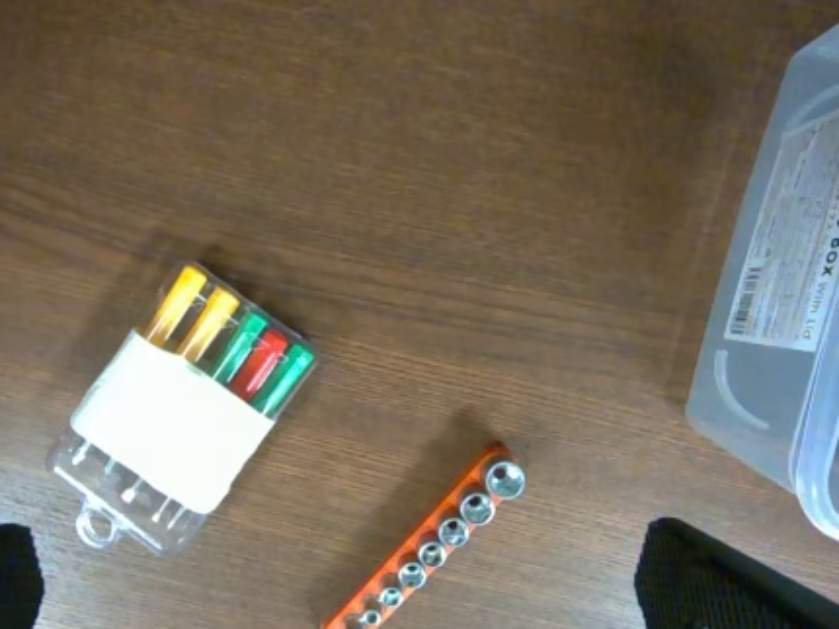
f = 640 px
Would you say the small white sticker near <830, 151> is less than 10 cm from the gripper's fingertips? Answer: nope
Nearer to the end effector: the container near <830, 381> or the orange socket rail? Answer: container
